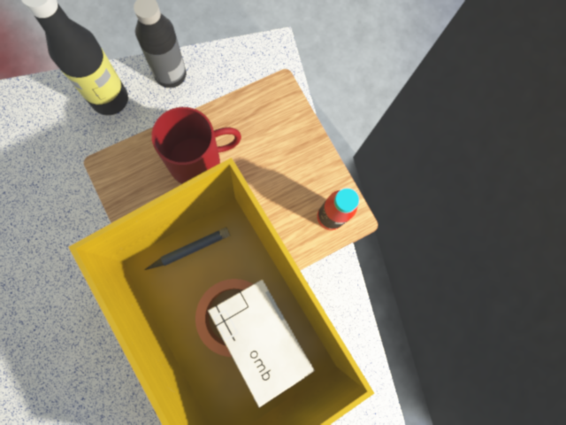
The marker near (190, 248) is how far from the camera in cm? 60.7 cm.
The mug near (189, 142) is how far from the camera in cm? 65.3 cm.
The bottle near (338, 209) is how far from the camera in cm? 54.4 cm.
